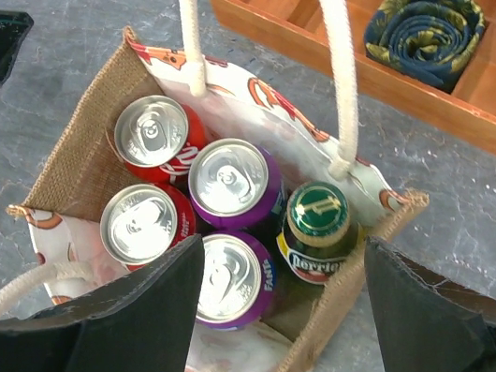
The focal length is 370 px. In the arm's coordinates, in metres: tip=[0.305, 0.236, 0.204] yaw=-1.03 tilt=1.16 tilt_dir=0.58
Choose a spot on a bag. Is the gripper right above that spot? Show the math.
Bag: pixel (86, 159)
Going straight down, the gripper lands at: (296, 267)
Error right in the picture ≈ -0.139 m
Error up in the picture ≈ 0.073 m
Picture right, in the arm's axes = (cos(yaw), sin(yaw)) = (cos(-1.03), sin(-1.03)) = (0.515, -0.857)
Picture up, in the arm's axes = (-sin(yaw), cos(yaw)) = (0.857, 0.515)
Move = error right × picture right + error up × picture up = -0.139 × (0.515, -0.857) + 0.073 × (0.857, 0.515) = (-0.009, 0.157) m
Goal = tip + move = (0.305, 0.236) + (-0.009, 0.157) = (0.296, 0.393) m
Length of the move = √((-0.009)² + 0.157²) = 0.157 m
Lined up (within 0.02 m)? 0.157 ≥ 0.02, so no
